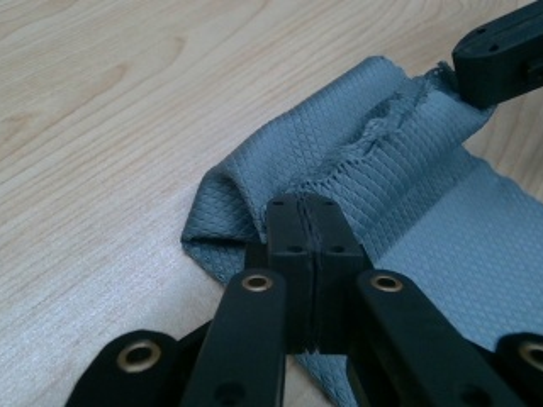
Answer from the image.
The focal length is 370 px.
Depth difference? the spot at [518, 131] vs. the spot at [459, 321]. [m] Leave out the unit.
=> 0.071
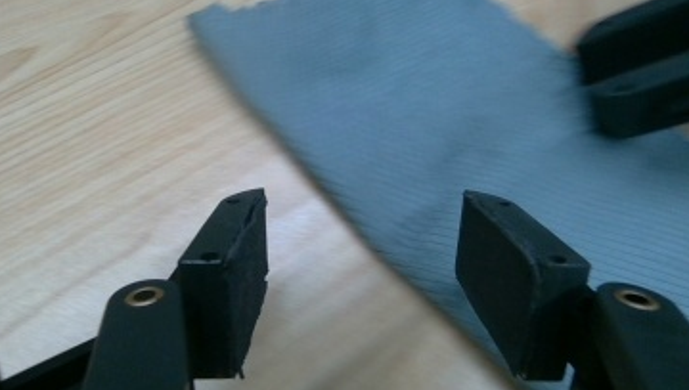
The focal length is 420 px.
Depth difference? the spot at [307, 134] vs. the spot at [573, 337]. [m] Leave out the unit.
=> 0.071
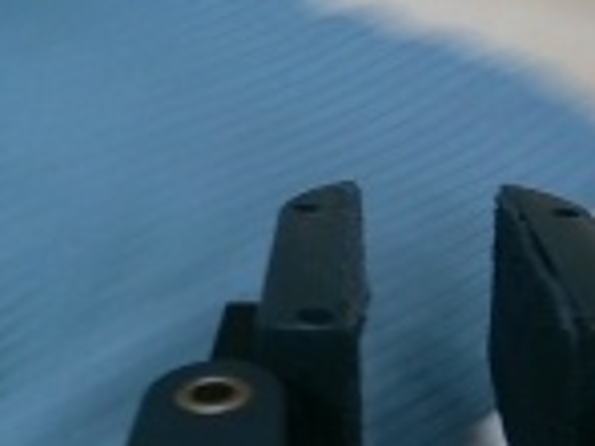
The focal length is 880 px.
Depth difference? the spot at [223, 223] vs. the spot at [267, 395]. [m] Leave out the unit.
=> 0.063
